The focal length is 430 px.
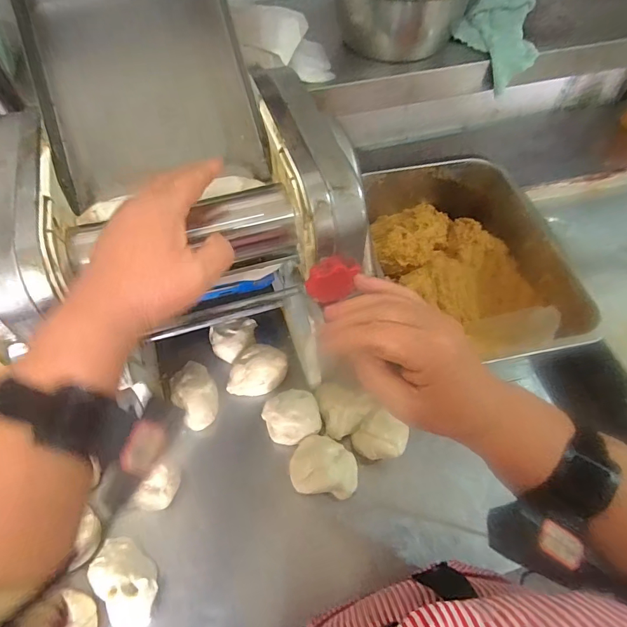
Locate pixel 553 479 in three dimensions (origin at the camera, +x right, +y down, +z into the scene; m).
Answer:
(0.155, 0.108, 0.280)

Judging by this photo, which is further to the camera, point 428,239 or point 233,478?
point 428,239

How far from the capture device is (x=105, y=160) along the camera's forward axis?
394mm

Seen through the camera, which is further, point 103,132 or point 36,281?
point 103,132

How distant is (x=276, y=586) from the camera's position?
1.689 feet

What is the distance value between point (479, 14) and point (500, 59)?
0.08 m

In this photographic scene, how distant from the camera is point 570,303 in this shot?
23.27 inches

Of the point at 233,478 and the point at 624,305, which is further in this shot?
the point at 624,305

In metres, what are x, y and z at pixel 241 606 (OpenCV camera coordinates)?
(-0.086, 0.346, 0.498)

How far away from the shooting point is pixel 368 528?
0.54 metres

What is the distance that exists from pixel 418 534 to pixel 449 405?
32.7 centimetres

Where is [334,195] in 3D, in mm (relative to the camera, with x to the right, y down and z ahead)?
(16, -91, 335)

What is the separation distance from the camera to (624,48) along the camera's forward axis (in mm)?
1021

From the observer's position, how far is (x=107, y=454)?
0.24 m

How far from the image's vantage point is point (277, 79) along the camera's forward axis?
411 millimetres

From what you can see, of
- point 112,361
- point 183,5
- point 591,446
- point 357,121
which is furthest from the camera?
point 357,121

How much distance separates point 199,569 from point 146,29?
0.60 metres

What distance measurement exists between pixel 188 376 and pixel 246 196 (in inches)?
11.92

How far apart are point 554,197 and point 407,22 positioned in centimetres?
40.8

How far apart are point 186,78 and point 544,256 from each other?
50.6 cm

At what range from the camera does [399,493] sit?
55.6 cm

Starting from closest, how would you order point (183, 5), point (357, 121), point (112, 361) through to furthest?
point (112, 361) → point (183, 5) → point (357, 121)

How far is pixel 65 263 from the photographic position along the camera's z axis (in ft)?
1.02
